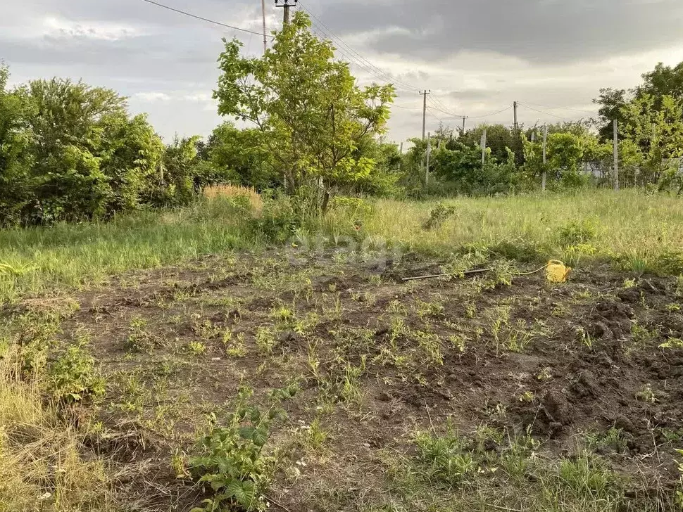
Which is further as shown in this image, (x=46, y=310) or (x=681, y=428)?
(x=46, y=310)

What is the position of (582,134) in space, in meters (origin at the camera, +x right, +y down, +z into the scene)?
(10.89, -5.49, 21.10)

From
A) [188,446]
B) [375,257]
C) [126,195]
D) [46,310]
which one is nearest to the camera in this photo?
[188,446]

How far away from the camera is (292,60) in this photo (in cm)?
804

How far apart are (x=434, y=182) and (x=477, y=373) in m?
16.6

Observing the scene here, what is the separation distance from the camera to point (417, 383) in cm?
303

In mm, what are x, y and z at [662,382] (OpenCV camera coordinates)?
(2001, 787, 2932)

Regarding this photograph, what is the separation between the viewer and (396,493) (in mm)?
2084

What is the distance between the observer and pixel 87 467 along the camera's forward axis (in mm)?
2187

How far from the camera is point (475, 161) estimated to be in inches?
723

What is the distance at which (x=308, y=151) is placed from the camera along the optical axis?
28.2ft

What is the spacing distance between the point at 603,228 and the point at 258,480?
257 inches

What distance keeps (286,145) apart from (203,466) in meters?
7.23

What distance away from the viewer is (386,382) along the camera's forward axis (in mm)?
3050

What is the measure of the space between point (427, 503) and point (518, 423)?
828 millimetres

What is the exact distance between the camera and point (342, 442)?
8.02 feet

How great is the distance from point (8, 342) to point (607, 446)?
403 centimetres

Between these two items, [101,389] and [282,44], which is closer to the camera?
[101,389]

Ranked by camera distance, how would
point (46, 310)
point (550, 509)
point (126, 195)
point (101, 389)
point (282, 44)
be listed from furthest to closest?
point (126, 195)
point (282, 44)
point (46, 310)
point (101, 389)
point (550, 509)

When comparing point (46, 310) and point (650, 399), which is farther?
point (46, 310)

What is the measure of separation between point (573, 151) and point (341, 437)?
15.7 m

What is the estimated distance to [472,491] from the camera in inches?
81.4

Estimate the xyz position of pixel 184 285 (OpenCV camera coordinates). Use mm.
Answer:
(-1725, 321, 5192)
